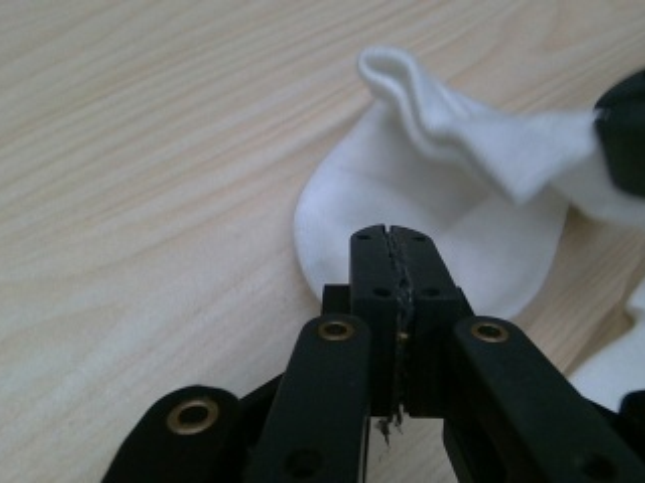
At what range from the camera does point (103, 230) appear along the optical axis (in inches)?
5.63

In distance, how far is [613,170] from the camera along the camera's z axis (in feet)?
0.30

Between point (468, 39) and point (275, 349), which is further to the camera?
point (468, 39)

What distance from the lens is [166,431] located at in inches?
2.32

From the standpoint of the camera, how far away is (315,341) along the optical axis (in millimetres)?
70

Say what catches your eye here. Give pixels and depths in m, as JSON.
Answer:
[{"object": "cloth", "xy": [448, 190], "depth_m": 0.142}]

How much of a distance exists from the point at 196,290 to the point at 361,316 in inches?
2.78

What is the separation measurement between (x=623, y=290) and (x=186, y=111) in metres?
0.17

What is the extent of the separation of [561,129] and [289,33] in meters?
0.14

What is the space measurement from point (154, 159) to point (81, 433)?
0.291ft

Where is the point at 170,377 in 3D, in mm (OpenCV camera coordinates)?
(-41, 37, 121)

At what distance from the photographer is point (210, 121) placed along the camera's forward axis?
16.7cm

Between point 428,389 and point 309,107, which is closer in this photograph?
point 428,389

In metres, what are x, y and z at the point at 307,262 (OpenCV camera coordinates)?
(-0.004, 0.006, 0.132)

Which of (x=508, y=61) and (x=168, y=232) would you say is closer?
(x=168, y=232)

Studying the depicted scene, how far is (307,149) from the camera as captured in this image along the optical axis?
0.16m

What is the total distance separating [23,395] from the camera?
0.12m

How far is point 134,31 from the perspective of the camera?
0.19 metres
